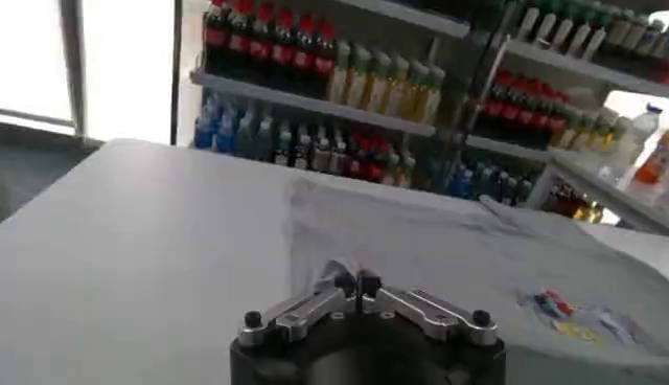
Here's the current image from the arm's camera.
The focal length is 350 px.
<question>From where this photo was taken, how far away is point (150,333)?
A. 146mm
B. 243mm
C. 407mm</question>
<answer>B. 243mm</answer>
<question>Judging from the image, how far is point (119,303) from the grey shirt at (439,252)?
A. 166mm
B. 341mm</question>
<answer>B. 341mm</answer>
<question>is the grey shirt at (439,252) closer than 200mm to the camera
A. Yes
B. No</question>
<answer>B. No</answer>
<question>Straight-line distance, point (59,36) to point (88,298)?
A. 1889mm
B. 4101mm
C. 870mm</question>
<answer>A. 1889mm</answer>
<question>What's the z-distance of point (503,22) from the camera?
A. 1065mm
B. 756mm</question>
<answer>A. 1065mm</answer>
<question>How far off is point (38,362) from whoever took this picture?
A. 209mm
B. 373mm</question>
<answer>A. 209mm</answer>
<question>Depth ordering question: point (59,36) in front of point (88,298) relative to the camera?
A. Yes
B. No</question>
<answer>B. No</answer>
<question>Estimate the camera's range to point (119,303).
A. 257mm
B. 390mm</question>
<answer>A. 257mm</answer>
